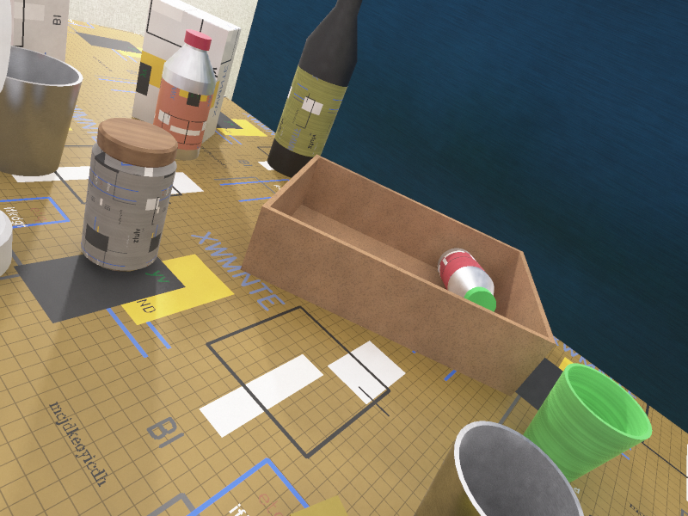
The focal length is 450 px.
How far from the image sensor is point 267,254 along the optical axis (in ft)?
1.419

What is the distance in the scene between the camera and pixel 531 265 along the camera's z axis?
90.3cm

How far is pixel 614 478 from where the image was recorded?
16.11 inches

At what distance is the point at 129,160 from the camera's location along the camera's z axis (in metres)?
0.323

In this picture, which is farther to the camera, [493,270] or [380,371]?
[493,270]

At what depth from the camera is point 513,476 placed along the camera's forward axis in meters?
0.282

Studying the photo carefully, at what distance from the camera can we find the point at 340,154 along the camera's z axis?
3.720ft

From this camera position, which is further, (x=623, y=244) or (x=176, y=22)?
(x=623, y=244)

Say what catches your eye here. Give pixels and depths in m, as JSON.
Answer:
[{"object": "bottle", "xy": [187, 95], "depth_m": 0.544}, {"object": "jar", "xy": [127, 193], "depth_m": 0.335}, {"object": "cup", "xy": [583, 429], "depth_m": 0.345}]

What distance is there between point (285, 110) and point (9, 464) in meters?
0.539

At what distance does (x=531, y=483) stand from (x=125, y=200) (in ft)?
1.116

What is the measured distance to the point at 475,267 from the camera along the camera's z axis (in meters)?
0.498

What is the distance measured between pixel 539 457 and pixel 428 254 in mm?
361

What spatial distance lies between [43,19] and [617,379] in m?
1.031

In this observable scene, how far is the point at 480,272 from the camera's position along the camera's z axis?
48.4cm

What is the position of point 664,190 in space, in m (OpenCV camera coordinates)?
(0.537, -0.113, 0.749)

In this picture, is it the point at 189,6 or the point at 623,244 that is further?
the point at 623,244

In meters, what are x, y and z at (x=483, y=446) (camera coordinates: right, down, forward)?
(0.088, 0.119, 0.282)
